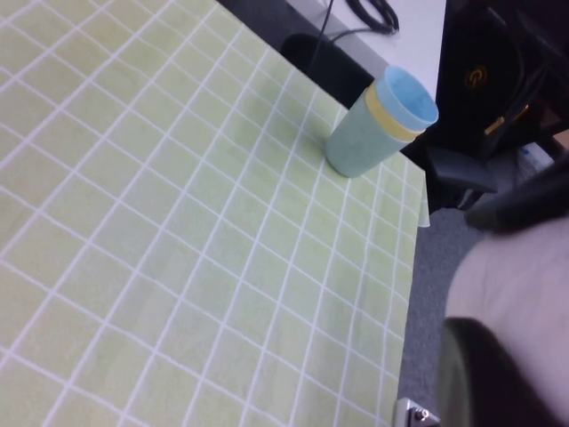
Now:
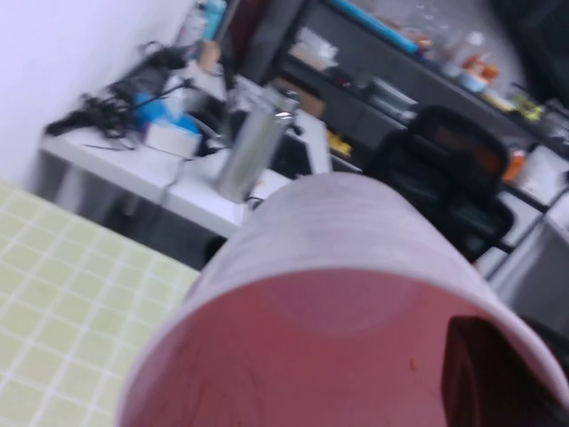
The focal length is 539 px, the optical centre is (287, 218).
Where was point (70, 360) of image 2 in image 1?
[75, 82]
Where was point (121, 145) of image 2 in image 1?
out of view
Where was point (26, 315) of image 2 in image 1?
[33, 22]
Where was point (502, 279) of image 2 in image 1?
out of view
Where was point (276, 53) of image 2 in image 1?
out of view
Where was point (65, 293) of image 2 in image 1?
[84, 12]
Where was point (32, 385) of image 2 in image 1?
[24, 94]
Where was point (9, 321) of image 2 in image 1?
[12, 23]
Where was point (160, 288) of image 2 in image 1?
[197, 40]
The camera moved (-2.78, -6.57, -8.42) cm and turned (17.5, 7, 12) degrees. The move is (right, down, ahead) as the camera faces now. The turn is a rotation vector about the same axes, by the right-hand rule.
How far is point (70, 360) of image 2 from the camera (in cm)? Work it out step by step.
In image 1: (75, 82)
Lens distortion: small
With the camera's turn undone = (75, 82) rotated by (-17.5, -7, -12) degrees = (-8, 301)
Shift in x = -8 - 70 = -78 px
Pixels from centre = -8 - 287 = -295 px
Depth = (focal length · move right - pixels from centre · move ahead) / shift = (539 · (-2.78) - (-295) · (-8.42)) / (-78) = (-1498.42 - 2483.9) / (-78) = -3982.32 / (-78) = 51.1 cm
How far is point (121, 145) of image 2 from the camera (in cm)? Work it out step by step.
In image 1: out of view, so can't triangulate
Estimated depth ≈ 94.7 cm
